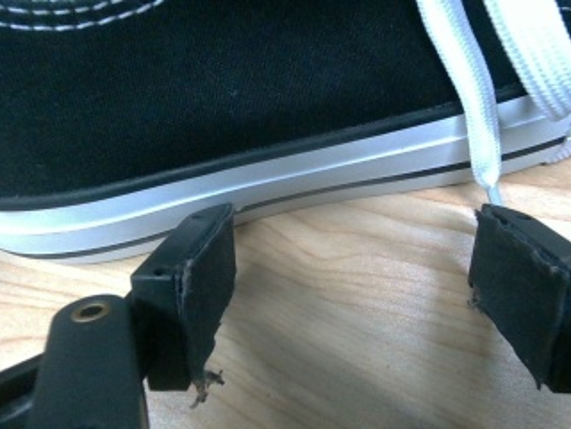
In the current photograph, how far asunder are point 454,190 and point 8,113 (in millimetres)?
114

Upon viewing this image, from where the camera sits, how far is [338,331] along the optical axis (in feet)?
0.332

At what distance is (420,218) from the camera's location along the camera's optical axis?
0.115 m

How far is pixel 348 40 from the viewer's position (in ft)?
0.285

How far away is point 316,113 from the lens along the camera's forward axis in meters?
0.090

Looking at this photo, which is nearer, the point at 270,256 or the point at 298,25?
the point at 298,25

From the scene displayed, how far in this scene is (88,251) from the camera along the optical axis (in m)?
0.104

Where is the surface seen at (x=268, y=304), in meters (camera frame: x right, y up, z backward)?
(-0.004, -0.024, -0.106)

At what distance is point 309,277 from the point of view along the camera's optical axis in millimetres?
109

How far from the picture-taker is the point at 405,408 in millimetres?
91

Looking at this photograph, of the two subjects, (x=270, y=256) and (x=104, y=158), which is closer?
(x=104, y=158)

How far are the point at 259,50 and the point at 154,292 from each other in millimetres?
54

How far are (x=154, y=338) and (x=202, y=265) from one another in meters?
0.014

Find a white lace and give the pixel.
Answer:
[473, 99]

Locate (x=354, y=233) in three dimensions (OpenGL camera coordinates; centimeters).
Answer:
(2.1, -0.6, -11.4)

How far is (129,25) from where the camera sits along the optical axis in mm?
75

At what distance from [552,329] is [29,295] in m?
0.126
